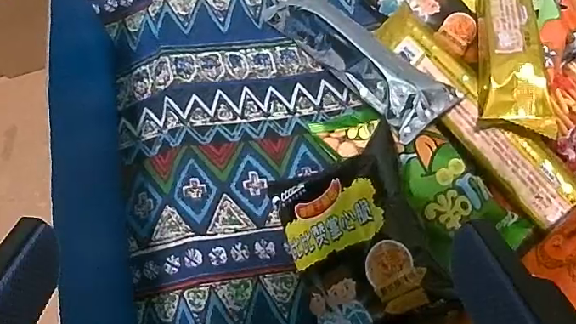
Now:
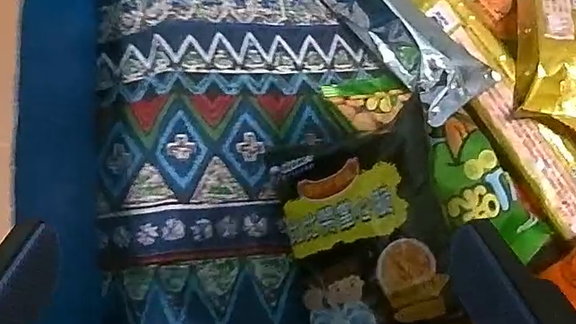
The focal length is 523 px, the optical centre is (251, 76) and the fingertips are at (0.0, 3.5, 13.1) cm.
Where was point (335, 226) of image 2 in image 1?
[327, 238]
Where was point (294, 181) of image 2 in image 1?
[291, 206]
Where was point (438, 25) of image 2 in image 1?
[405, 59]
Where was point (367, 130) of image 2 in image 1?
[349, 156]
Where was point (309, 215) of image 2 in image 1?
[305, 233]
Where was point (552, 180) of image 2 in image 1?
[523, 178]
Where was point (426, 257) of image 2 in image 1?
[405, 254]
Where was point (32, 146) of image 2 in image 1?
[66, 201]
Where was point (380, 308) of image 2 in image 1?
[373, 305]
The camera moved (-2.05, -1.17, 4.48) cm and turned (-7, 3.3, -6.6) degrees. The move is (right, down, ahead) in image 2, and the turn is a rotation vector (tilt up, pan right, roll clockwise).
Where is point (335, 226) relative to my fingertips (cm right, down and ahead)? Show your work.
Same point in image 1: (327, 238)
Lens distortion: small
With the camera's turn undone = (327, 238) rotated by (7, -3.3, 6.6) degrees = (280, 175)
Shift in x = 280 - 335 = -55 px
Pixels from centre = 280 - 251 = 29 px
Depth = (focal length * move right - pixels from centre * move ahead) / shift = (523 * (-2.05) - 29 * 4.48) / (-55) = (-1072.15 - 129.92) / (-55) = -1202.07 / (-55) = 21.9 cm
Right of the camera: about 3.6 cm
Down from the camera: about 6.5 cm
From the fingertips = (right, down, depth) - fingertips = (3.6, 6.5, 21.9) - (0.0, 3.5, 13.1) = (3.6, 3.0, 8.8) cm
Would the fingertips close on that exact spot? no
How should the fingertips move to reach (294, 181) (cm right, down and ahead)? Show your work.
Same point in image 1: (291, 206)
Lens distortion: small
With the camera's turn undone = (291, 206) rotated by (7, -3.3, 6.6) degrees = (249, 142)
Shift in x = 249 - 294 = -45 px
Pixels from centre = 249 - 251 = -2 px
Depth = (focal length * move right - pixels from centre * move ahead) / shift = (523 * (-2.05) - (-2) * 4.48) / (-45) = (-1072.15 - (-8.96)) / (-45) = -1063.19 / (-45) = 23.6 cm
Right of the camera = (x - centre x) * depth / focal length = (294 - 251) * 23.6 / 523 = 1.9 cm
Down from the camera = (y - centre y) * depth / focal length = (181 - 76) * 23.6 / 523 = 4.7 cm
From the fingertips = (right, down, depth) - fingertips = (1.9, 4.7, 23.6) - (0.0, 3.5, 13.1) = (1.9, 1.2, 10.5) cm
Would the fingertips close on that exact spot? no
